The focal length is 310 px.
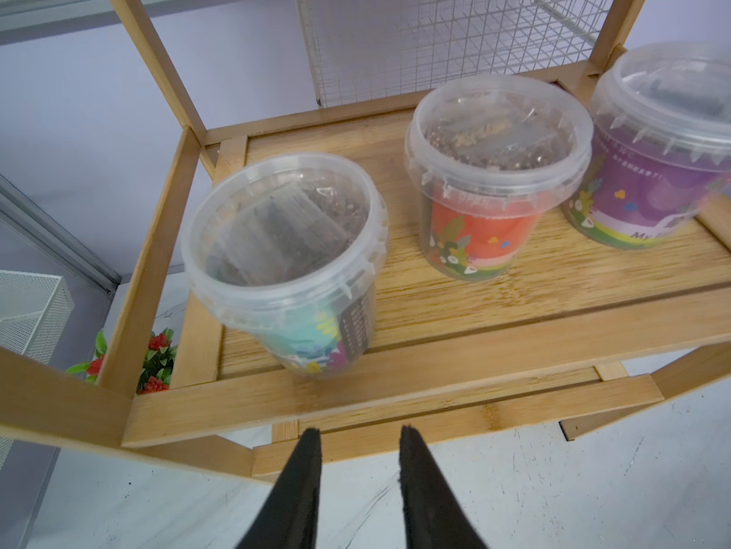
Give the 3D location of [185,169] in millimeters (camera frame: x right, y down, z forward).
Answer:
(-132, -72, 223)

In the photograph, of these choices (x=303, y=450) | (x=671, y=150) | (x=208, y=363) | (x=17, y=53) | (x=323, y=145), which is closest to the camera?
(x=303, y=450)

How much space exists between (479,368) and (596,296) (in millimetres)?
70

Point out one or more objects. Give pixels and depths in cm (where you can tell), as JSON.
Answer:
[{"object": "bamboo shelf", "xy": [454, 365], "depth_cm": 13.4}, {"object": "purple tub", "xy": [672, 142], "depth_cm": 11.3}, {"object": "red tub", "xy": [487, 190], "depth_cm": 11.2}, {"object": "seed container", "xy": [283, 257]}]

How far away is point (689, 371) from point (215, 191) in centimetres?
32.2

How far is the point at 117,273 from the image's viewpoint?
2.070 ft

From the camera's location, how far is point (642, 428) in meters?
0.390

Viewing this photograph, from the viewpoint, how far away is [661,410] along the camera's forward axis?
399mm

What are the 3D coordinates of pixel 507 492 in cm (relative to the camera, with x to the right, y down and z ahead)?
(16.8, 24.0, 36.7)

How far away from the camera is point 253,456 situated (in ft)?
0.824

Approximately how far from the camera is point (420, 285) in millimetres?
162

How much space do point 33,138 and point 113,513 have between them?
481 millimetres

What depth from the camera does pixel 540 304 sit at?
0.149 metres

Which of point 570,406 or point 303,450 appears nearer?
point 303,450

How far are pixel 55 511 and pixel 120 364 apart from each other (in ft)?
1.536

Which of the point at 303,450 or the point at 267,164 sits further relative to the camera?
the point at 267,164

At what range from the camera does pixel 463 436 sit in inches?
9.69

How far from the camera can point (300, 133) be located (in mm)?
250
